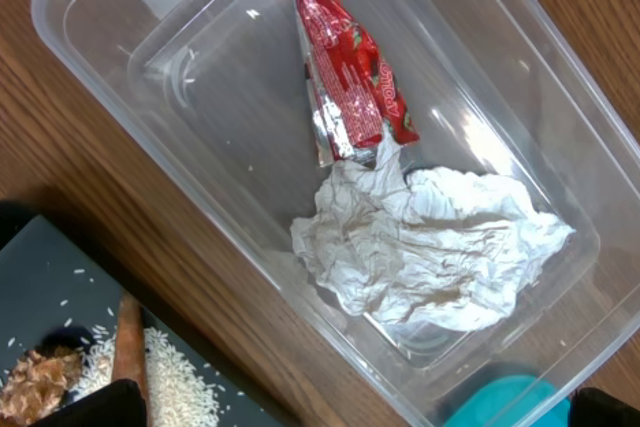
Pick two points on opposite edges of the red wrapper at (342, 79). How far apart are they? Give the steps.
Real size ≈ 5.2 cm
Edge pixels: (309, 86), (391, 71)
Apparent size = sqrt((391 - 309)^2 + (86 - 71)^2) = 83 px
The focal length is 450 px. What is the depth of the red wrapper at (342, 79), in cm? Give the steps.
Depth = focal length * real size / apparent size = 450 * 5.2 / 83 = 28.2 cm
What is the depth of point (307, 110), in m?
0.303
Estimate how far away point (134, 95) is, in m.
0.284
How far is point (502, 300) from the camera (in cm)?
29.7
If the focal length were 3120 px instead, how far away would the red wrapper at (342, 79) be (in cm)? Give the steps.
Depth = focal length * real size / apparent size = 3120 * 5.2 / 83 = 195.5 cm
